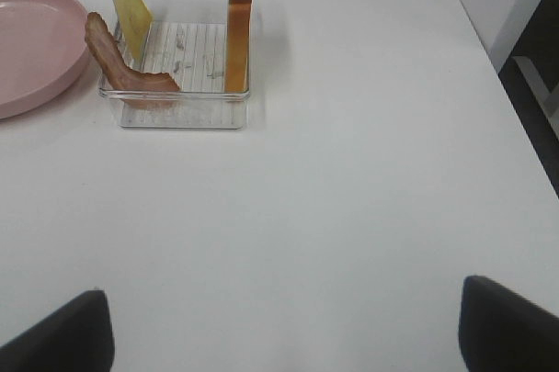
To line the gripper up with the bacon seen at column 118, row 73, it needs to move six inches left.
The approach-axis offset between the TCP and the bacon seen at column 118, row 73 is thirteen inches.
